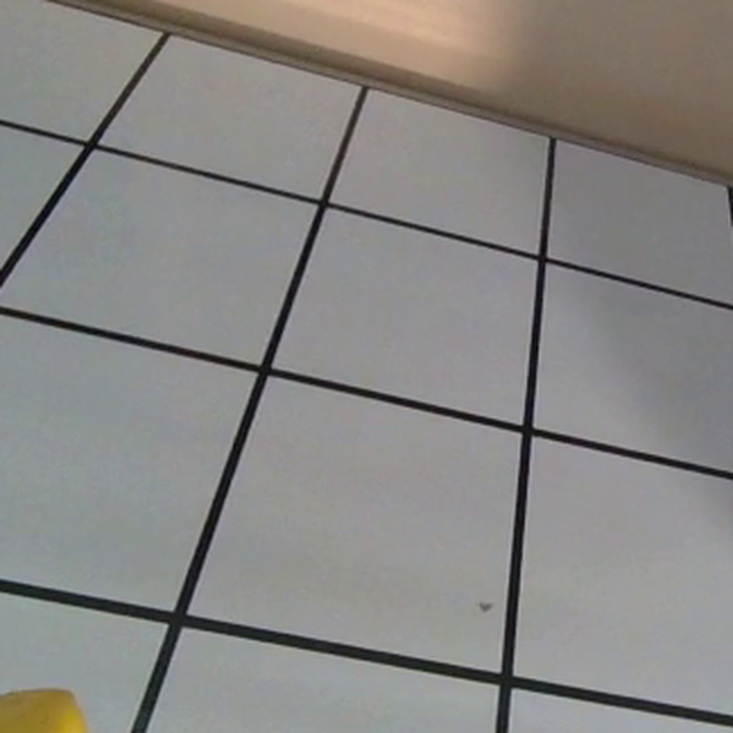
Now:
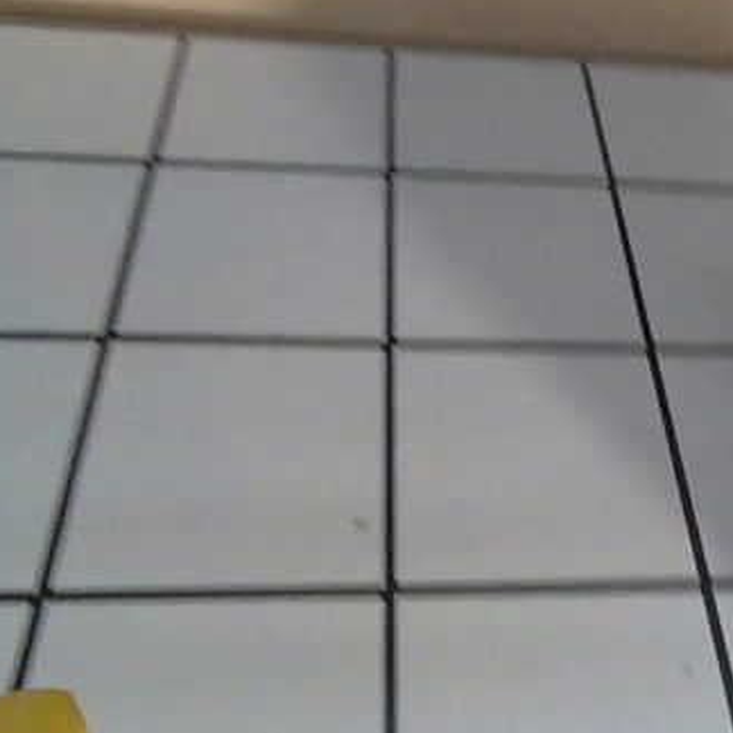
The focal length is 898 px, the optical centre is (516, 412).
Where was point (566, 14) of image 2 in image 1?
[720, 137]
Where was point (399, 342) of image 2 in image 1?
[535, 431]
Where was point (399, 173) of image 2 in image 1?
[549, 261]
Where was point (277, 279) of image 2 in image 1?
[428, 344]
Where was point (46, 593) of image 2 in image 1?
[185, 618]
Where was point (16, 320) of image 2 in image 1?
[182, 336]
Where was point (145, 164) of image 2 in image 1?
[318, 205]
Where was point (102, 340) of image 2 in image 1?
[259, 373]
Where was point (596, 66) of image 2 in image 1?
out of view
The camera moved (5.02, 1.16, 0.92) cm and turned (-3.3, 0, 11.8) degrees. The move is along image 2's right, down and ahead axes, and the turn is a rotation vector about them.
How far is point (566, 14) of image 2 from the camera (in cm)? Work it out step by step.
In image 1: (720, 137)
Lens distortion: small
Corrected for the turn = (720, 137) rotated by (3.3, 0, -11.8) degrees = (657, 43)
Disparity in x = 657 - 566 = 91 px
Pixels from centre = 657 - 516 = 141 px
Depth = (focal length * move right - pixels from centre * move ahead) / disparity = (898 * 5.02 - 141 * 0.92) / 91 = (4507.96 - 129.72) / 91 = 4378.24 / 91 = 48.1 cm
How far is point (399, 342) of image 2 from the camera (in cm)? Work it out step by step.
In image 1: (535, 431)
Lens distortion: small
Corrected for the turn = (535, 431) rotated by (3.3, 0, -11.8) degrees = (533, 375)
Disparity in x = 533 - 399 = 134 px
Pixels from centre = 533 - 516 = 17 px
Depth = (focal length * move right - pixels from centre * move ahead) / disparity = (898 * 5.02 - 17 * 0.92) / 134 = (4507.96 - 15.64) / 134 = 4492.32 / 134 = 33.5 cm
